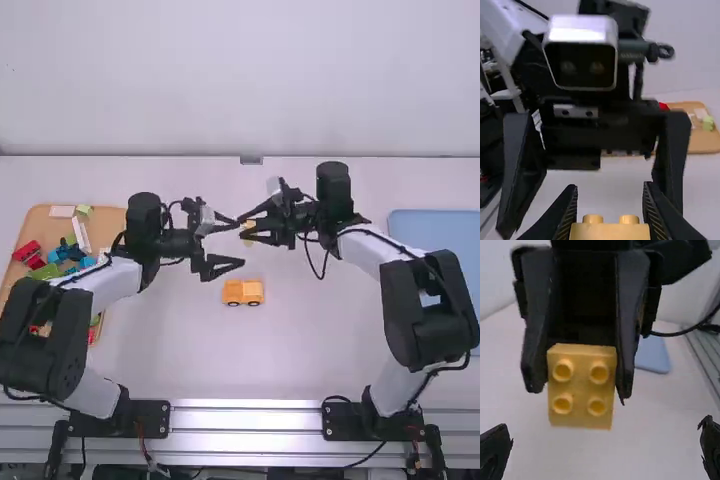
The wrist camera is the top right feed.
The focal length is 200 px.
**How far from the camera would you say the brick near (610, 230) is?
[a] 4.1 centimeters
[b] 7.3 centimeters**
b

**the point at (554, 193) further from lens than the point at (511, 199)
[a] Yes
[b] No**
a

**Is the point at (510, 209) further back in the scene than the point at (672, 75)?
[a] Yes
[b] No**
b

**I want to know how far the brick near (610, 230) is from the point at (662, 99).
[a] 41.0 centimeters
[b] 23.4 centimeters
[c] 13.4 centimeters
[d] 71.7 centimeters**
d

**Distance of the point at (592, 167) from the lens?
[a] 9.5 centimeters
[b] 34.2 centimeters
[c] 18.0 centimeters**
c

**At what distance from the camera does the point at (662, 99) appear?
[a] 218.2 centimeters
[b] 74.0 centimeters
[c] 127.1 centimeters
[d] 43.1 centimeters**
b

**Tell me the distance between the camera and the point at (712, 141).
[a] 46.6 centimeters
[b] 72.8 centimeters**
a

**how far the point at (672, 75) from the point at (510, 209)
[a] 76.9 centimeters
[b] 33.7 centimeters
[c] 50.9 centimeters**
a

